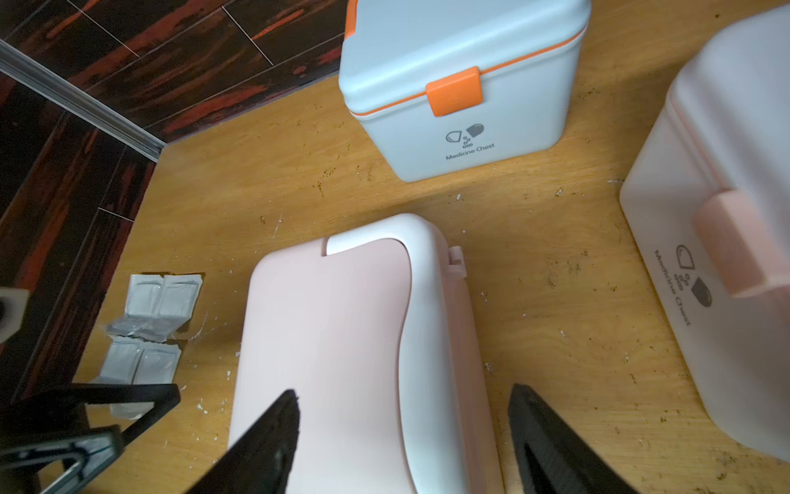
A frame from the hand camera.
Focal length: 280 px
Is the gripper going to be short of the lid near (x=412, y=42) even after moving 18 inches in the direction it points?

Nope.

Tell me whether the lid near (x=412, y=42) is above or below the gripper axis in the wrist view, and how far. Use inches. Leave out the unit. Positive means up.

5.0

In the left-right direction, how far is the lid near (x=412, y=42) from the fingers? Use inches. Leave out the unit. Use signs: + is right.

0.3

